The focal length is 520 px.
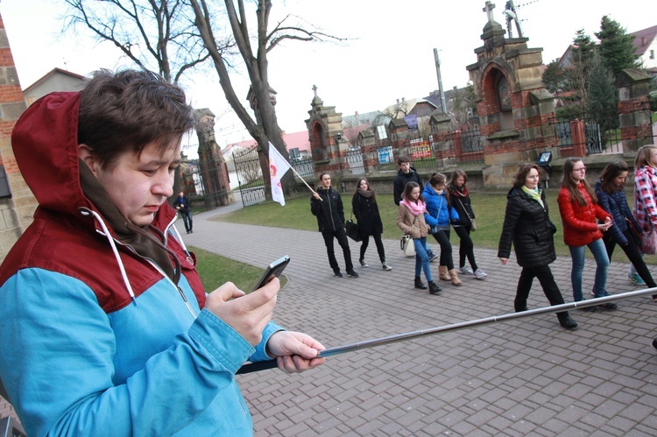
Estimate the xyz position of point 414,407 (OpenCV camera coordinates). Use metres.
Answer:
(0.75, 1.64, 4.47)

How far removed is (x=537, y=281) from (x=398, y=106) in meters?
68.3

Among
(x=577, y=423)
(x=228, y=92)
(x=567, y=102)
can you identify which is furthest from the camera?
(x=567, y=102)

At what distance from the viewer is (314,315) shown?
7652 millimetres

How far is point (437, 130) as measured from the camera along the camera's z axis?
62.2ft

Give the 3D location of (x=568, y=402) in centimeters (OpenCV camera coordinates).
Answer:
(193, 148, 417)

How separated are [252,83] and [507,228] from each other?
21156 mm

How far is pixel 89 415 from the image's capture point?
1.08 m

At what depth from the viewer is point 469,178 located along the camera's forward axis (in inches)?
677

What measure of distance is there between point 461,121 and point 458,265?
33.1m

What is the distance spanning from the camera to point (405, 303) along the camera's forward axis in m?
7.48

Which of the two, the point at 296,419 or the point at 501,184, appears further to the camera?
the point at 501,184

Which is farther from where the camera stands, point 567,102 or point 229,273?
point 567,102

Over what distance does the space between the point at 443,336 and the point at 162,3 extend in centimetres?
2802

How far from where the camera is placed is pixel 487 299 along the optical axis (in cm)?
705

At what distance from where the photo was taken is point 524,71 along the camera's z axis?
14688 mm

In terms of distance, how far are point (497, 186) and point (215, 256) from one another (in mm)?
8712

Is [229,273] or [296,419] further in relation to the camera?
[229,273]

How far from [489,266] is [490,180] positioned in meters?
8.00

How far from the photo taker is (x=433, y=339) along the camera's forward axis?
19.6 feet

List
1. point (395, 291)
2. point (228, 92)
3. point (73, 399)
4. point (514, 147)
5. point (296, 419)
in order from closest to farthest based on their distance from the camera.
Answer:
point (73, 399)
point (296, 419)
point (395, 291)
point (514, 147)
point (228, 92)

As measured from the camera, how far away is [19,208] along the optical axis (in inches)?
313

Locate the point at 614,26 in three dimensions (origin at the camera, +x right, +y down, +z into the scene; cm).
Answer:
(2130, -1429, 3850)
